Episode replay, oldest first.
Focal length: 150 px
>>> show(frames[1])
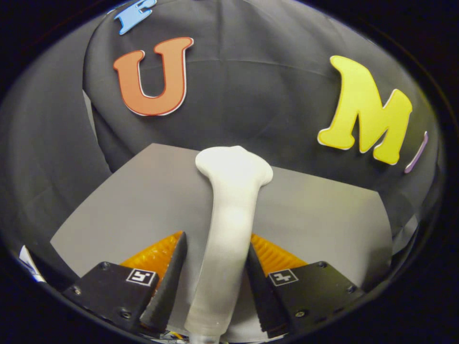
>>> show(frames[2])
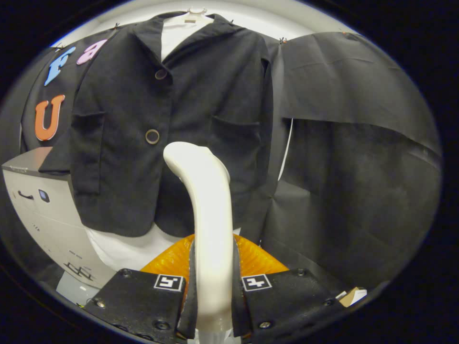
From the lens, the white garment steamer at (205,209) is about 11 centimetres away.
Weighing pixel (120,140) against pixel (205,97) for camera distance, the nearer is pixel (120,140).
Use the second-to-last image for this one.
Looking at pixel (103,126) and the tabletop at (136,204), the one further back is pixel (103,126).
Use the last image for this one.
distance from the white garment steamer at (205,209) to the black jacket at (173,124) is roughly 16 centimetres
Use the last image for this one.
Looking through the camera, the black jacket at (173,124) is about 21 centimetres away.
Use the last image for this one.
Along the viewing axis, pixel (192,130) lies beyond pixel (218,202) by 10 centimetres.
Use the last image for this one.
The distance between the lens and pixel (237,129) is 24 centimetres.
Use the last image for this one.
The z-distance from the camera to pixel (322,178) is 65 centimetres.
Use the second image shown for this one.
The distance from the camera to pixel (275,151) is 85 centimetres.
